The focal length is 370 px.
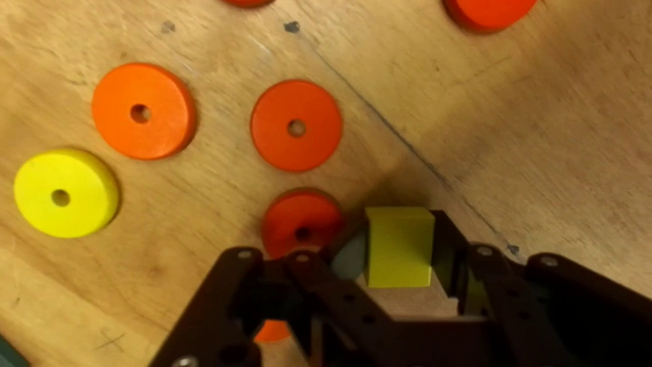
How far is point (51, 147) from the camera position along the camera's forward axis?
151mm

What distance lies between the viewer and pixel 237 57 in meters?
0.147

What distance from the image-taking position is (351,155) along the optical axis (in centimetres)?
16.1

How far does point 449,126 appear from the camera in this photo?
0.528 feet

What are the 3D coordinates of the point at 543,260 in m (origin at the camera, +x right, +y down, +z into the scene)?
(0.070, 0.024, 0.121)

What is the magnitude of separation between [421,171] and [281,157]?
62 mm

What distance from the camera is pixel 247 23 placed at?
0.144 metres

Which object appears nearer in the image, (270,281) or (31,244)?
(270,281)

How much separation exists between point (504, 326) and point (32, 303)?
19.4 centimetres

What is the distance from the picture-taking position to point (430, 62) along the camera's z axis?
15.3 centimetres

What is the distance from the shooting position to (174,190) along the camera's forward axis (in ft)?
0.523

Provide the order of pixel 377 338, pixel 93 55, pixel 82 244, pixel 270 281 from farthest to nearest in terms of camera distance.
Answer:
pixel 82 244 > pixel 93 55 > pixel 270 281 > pixel 377 338

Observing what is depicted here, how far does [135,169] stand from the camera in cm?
15.6

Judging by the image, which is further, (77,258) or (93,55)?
(77,258)

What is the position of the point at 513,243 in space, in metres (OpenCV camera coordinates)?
(0.089, 0.028, 0.179)

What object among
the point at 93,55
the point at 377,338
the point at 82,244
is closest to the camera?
the point at 377,338

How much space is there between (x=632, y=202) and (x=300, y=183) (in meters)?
0.158

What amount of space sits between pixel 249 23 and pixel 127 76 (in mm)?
49

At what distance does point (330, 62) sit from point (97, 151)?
0.333 feet

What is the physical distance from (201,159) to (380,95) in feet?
0.261

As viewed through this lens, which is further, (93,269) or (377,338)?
(93,269)

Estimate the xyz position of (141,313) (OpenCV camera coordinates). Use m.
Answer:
(-0.087, 0.060, 0.175)

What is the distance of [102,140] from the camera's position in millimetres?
151
